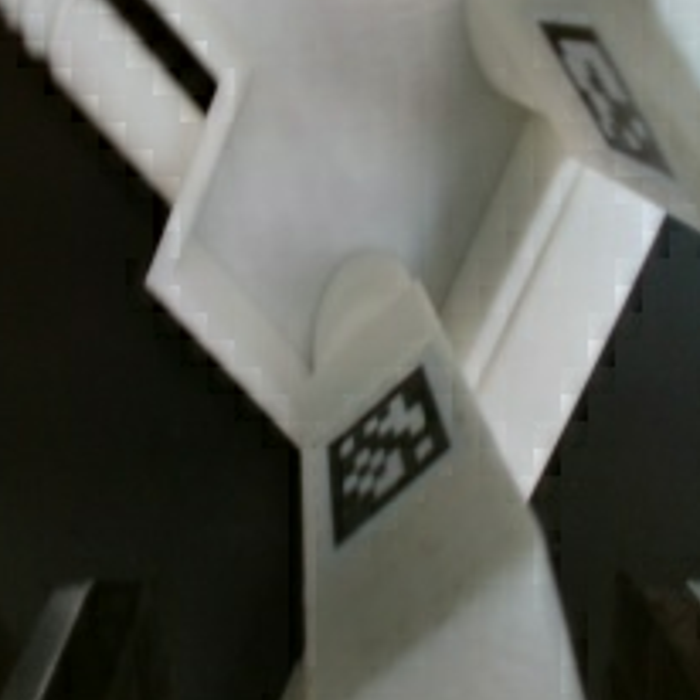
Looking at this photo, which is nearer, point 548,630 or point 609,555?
point 548,630

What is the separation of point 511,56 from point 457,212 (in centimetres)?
3.4

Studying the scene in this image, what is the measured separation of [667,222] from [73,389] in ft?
0.56

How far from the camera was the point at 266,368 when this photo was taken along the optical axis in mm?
133

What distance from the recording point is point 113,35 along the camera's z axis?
120mm

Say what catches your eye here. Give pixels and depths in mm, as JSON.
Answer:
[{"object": "checkered tag", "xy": [389, 453], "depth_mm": 90}]

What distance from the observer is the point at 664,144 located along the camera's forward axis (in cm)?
7.8

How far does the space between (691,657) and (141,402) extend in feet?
0.44

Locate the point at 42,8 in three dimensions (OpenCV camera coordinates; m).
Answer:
(-0.067, -0.042, 0.117)

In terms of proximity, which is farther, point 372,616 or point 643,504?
point 643,504

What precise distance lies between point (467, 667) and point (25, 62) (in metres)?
0.13

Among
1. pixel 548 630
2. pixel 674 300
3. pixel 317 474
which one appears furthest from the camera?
pixel 674 300

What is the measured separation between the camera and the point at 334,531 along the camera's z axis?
0.282 feet

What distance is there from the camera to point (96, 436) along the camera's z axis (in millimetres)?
153

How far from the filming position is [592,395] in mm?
165

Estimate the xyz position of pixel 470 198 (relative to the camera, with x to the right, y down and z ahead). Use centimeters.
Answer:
(3.4, -2.4, 14.9)

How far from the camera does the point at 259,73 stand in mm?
138

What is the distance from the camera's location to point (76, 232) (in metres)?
0.14
